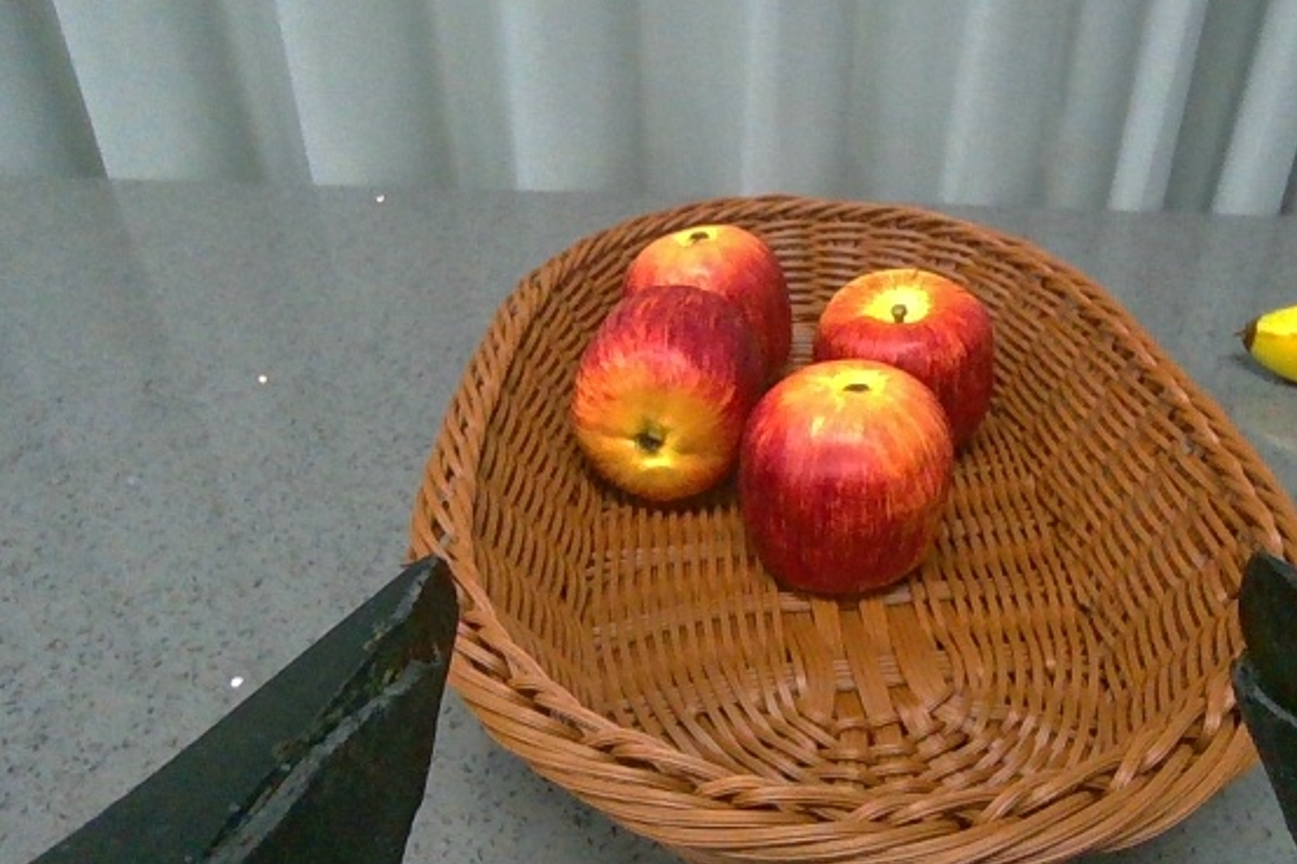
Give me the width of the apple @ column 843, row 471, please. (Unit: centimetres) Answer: 6.3 centimetres.
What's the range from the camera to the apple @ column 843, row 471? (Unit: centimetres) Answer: 27.0 centimetres.
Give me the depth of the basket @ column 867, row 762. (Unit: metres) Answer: 0.244 metres.
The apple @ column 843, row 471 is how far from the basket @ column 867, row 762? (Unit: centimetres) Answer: 7.8 centimetres.
